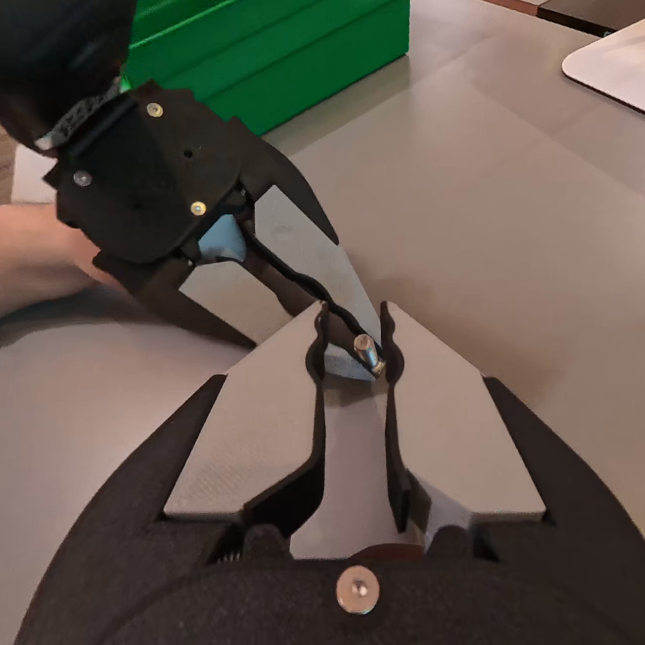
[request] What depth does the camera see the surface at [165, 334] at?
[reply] 262 millimeters
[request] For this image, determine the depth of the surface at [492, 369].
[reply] 182 millimeters
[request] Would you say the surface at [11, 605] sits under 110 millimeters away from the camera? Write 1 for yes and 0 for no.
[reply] 0
